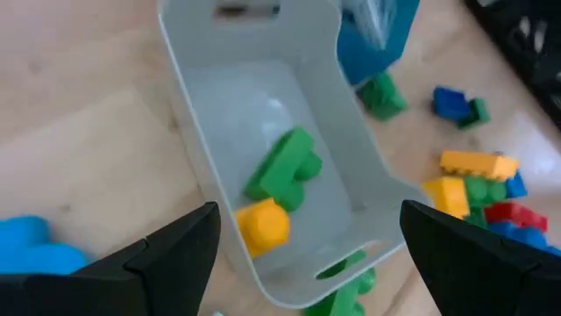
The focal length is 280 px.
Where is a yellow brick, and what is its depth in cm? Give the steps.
Pixel: (261, 223)
Edge pixels: (255, 203), (273, 248)
Apparent span = √((273 - 255)² + (248 - 203)²) = 48 px
True span ≈ 3.1 cm
Distance = focal length × true span / apparent span = 280 × 3.1 / 48 = 18.1 cm
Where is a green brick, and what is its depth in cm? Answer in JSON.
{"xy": [282, 167], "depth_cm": 21.3}
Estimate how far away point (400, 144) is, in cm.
31.4
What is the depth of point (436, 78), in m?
0.372
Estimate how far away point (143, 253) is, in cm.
6.6
